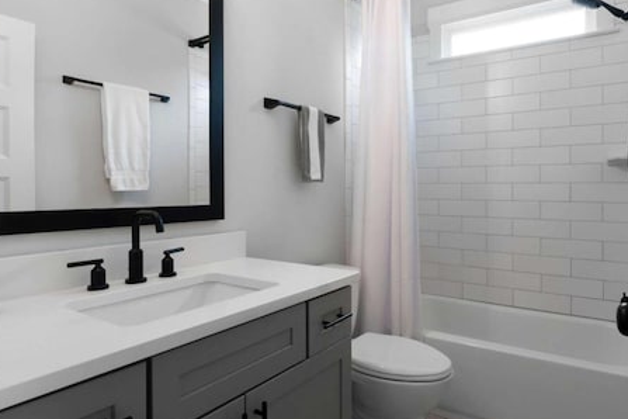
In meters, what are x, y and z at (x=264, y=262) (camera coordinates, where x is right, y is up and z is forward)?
(-0.18, -0.20, 1.59)

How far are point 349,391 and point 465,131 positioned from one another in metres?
1.85

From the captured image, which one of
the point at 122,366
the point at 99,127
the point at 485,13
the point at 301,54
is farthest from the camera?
the point at 485,13

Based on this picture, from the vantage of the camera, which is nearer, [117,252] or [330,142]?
[117,252]

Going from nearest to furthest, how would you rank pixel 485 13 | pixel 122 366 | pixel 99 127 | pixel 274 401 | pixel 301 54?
1. pixel 122 366
2. pixel 274 401
3. pixel 99 127
4. pixel 301 54
5. pixel 485 13

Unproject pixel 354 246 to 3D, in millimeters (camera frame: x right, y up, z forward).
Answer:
(229, -198, 2154)

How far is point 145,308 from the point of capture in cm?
126

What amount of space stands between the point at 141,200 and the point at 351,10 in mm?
1685

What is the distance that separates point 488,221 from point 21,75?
7.71ft

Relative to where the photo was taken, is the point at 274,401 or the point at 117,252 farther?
the point at 117,252

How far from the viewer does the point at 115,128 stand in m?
1.34

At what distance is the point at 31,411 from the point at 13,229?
0.63 meters

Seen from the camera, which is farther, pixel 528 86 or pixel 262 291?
pixel 528 86

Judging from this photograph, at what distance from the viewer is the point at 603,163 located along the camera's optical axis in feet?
6.80

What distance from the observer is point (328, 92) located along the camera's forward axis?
7.21 ft

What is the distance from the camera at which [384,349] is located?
5.88 ft

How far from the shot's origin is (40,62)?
118 centimetres

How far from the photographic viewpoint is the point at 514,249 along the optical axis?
2387 mm

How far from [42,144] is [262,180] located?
32.4 inches

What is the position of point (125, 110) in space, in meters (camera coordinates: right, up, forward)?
(-0.59, 0.32, 1.36)

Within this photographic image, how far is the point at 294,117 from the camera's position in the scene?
1.98 metres

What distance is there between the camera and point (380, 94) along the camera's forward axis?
2089mm

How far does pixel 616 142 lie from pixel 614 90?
29cm
